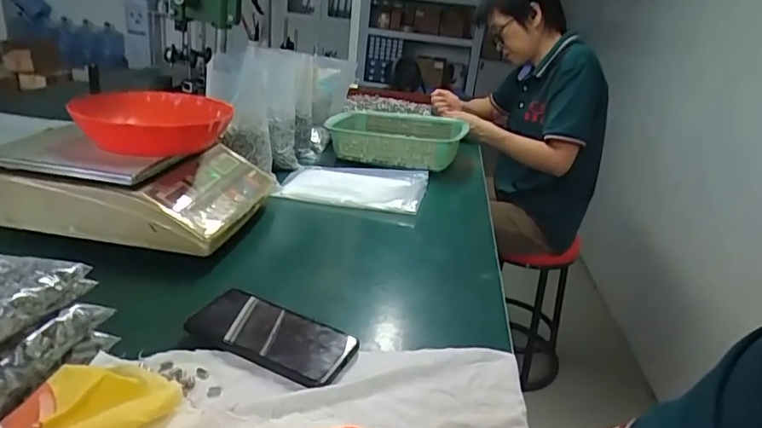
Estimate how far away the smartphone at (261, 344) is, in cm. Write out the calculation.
Edge pixels: (203, 307), (344, 367)
True size parallel to the image plane ~ 15.2 cm
Apparent size = sqrt((344 - 203)**2 + (367 - 307)**2) = 153 px
Focal length ~ 530 px
Distance = focal length * true size / apparent size = 530 * 15.2 / 153 = 52.7 cm
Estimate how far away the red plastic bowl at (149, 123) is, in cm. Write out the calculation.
Edge pixels: (66, 111), (233, 111)
True size parallel to the image plane ~ 24.1 cm
Apparent size = 233 - 66 = 167 px
Distance = focal length * true size / apparent size = 530 * 24.1 / 167 = 76.5 cm
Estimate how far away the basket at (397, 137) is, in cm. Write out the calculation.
Edge pixels: (323, 123), (464, 137)
True size parallel to the image plane ~ 32.1 cm
Apparent size = sqrt((464 - 323)**2 + (137 - 123)**2) = 142 px
Distance = focal length * true size / apparent size = 530 * 32.1 / 142 = 119.8 cm
